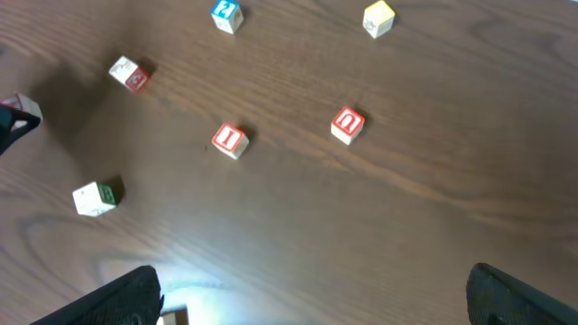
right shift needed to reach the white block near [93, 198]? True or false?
False

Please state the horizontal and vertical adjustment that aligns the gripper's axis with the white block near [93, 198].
Left by 25.9 cm, then down by 11.1 cm

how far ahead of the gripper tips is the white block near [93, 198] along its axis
25.6 cm

